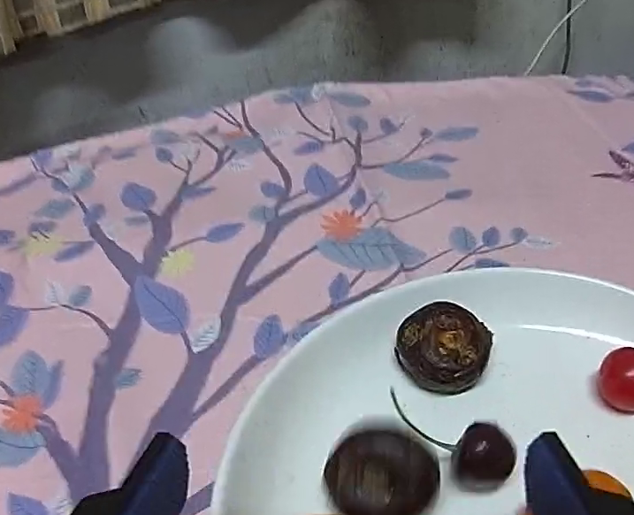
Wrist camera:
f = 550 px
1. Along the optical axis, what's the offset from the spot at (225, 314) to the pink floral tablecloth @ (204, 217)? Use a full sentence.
The additional distance from the camera to the pink floral tablecloth @ (204, 217), beyond the spot at (225, 314), is 77 mm.
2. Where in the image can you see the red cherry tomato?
(629, 378)
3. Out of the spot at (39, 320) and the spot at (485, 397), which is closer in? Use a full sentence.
Between the spot at (485, 397) and the spot at (39, 320), the nearer to the camera turns out to be the spot at (485, 397).
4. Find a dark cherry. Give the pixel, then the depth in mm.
(485, 456), 192 mm
